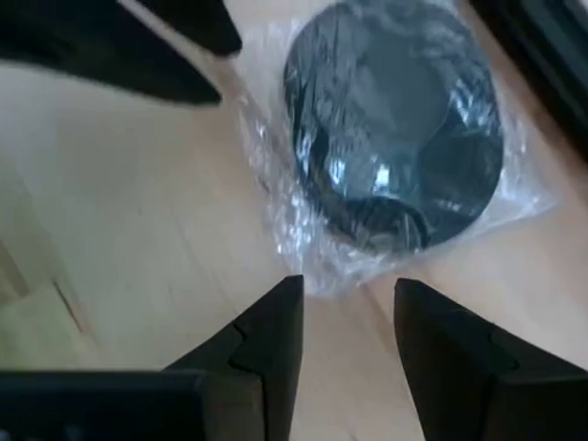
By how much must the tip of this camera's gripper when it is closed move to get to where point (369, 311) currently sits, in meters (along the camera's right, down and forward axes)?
(0.011, 0.012, 0.028)

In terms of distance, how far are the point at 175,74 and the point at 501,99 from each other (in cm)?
11.9

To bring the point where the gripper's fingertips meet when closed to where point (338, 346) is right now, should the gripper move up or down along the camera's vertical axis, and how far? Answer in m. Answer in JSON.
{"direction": "down", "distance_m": 0.024}

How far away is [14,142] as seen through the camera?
0.151 meters

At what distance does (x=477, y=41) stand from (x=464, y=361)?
0.444ft

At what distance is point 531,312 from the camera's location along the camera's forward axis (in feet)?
0.441

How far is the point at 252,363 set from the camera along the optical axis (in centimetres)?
6.1

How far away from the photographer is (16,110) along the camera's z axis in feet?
0.503

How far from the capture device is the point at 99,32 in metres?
0.088

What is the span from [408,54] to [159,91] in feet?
0.288

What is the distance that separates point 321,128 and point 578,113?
9.2 centimetres

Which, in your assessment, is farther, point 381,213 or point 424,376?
point 381,213

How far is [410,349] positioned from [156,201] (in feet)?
0.334

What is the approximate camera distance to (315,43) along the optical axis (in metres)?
0.147

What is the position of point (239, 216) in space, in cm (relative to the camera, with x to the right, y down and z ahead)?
(-1.9, -0.2, 14.4)

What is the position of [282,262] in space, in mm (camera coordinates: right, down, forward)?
(-4, 15, 140)

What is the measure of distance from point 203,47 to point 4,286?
0.108m

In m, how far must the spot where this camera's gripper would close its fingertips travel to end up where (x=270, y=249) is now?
0.042

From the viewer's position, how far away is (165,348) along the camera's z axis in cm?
13.7

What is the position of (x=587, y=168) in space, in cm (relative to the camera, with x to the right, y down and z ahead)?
(11.0, -2.0, 14.2)

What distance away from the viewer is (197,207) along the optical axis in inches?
5.69

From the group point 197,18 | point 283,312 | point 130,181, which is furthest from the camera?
point 130,181

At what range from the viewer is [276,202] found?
0.472 feet

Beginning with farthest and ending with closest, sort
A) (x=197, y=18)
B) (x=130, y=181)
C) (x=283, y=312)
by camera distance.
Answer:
(x=130, y=181) → (x=197, y=18) → (x=283, y=312)

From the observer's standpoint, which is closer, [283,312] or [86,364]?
[283,312]

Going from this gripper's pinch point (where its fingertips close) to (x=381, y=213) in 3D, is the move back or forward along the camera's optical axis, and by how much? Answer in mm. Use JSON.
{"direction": "forward", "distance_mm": 27}
